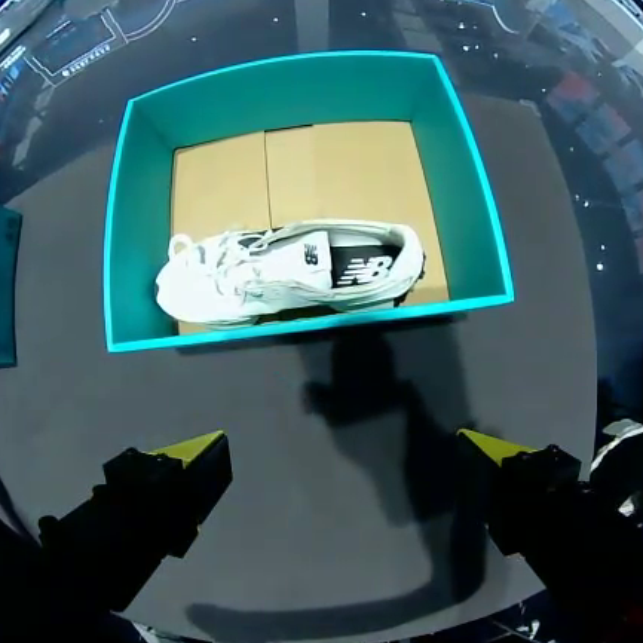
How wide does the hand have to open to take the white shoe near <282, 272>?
77mm
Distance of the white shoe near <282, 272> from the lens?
275mm
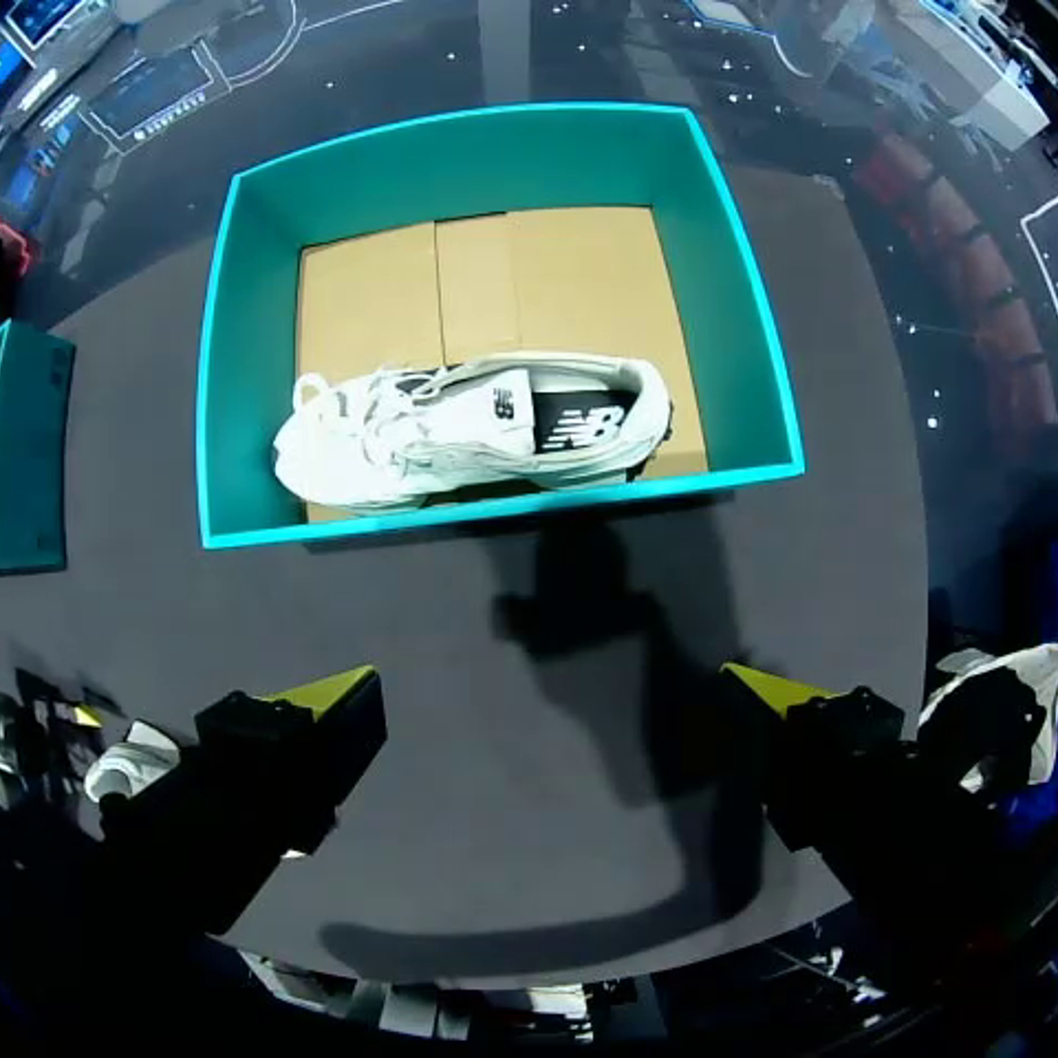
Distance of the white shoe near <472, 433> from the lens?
274mm
